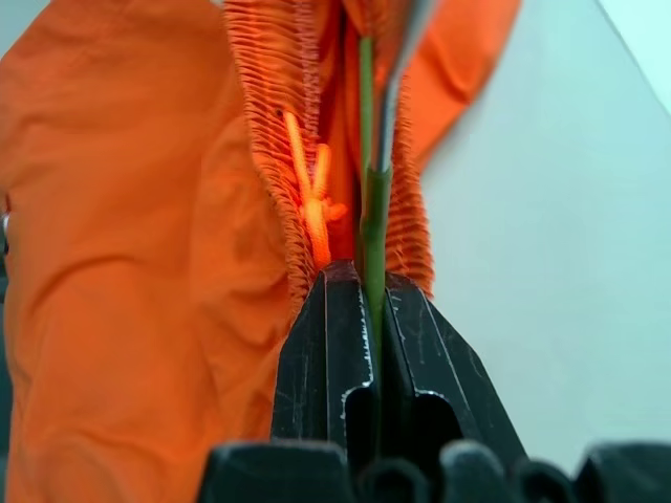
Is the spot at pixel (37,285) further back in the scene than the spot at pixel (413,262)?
Yes
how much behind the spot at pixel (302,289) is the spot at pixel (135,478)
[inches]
2.0 in
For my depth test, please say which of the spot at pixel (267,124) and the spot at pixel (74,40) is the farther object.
The spot at pixel (74,40)
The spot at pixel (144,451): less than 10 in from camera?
Yes
